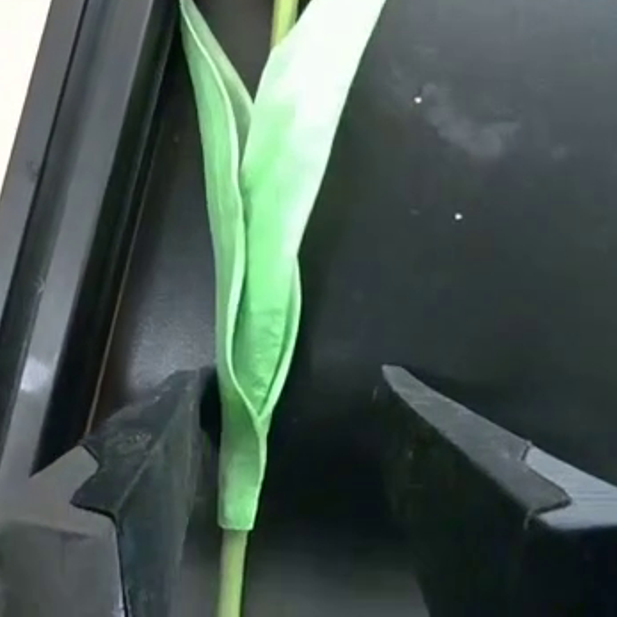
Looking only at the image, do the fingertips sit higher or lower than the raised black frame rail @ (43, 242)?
Lower
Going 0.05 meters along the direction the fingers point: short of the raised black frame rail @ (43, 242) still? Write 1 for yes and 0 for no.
0
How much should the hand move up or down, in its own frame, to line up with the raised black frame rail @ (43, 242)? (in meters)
Up: 0.025 meters
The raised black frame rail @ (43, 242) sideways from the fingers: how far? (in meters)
Left: 0.053 meters
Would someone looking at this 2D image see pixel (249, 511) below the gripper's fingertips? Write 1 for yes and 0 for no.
1
